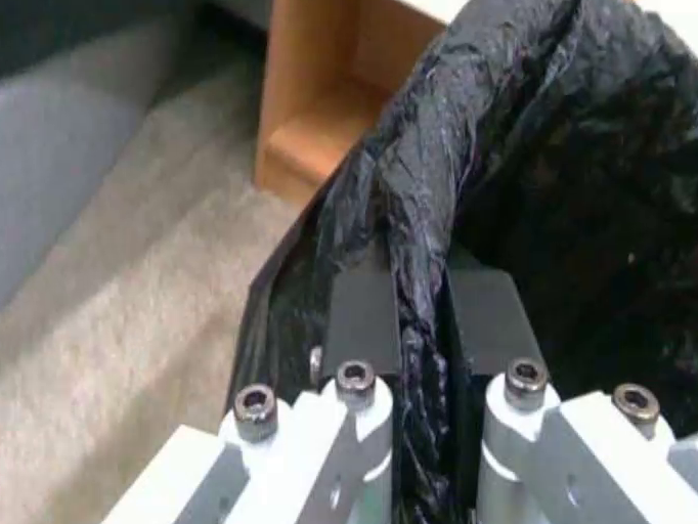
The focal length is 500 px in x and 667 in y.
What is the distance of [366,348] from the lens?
0.10 m

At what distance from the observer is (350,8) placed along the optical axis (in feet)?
2.79

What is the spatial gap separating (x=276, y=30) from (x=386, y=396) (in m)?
0.63

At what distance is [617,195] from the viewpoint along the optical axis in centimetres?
20.1

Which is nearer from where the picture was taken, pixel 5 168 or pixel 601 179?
pixel 601 179

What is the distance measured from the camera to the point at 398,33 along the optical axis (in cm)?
90.8

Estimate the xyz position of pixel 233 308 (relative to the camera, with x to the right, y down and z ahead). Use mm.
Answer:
(-136, 41, 606)

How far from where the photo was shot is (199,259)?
0.64 meters

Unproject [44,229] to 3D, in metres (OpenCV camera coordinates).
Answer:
(-0.334, -0.027, 0.565)

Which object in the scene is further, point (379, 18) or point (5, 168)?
point (379, 18)

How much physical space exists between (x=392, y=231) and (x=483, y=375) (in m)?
0.04

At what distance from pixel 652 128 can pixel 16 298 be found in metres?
0.58

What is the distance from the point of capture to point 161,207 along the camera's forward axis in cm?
68.4

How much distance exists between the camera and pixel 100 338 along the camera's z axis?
535mm

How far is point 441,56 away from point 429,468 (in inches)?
3.50

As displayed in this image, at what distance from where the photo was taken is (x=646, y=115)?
0.608 feet

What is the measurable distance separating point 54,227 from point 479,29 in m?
0.57

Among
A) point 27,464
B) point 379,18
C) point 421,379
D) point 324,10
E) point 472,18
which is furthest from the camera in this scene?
point 379,18

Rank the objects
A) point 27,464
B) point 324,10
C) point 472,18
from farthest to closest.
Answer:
1. point 324,10
2. point 27,464
3. point 472,18

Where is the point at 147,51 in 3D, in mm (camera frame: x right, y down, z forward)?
(-301, -237, 765)

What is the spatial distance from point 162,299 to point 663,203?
0.52 meters

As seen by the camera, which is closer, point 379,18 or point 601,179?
point 601,179

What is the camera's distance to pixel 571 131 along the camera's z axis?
0.18m
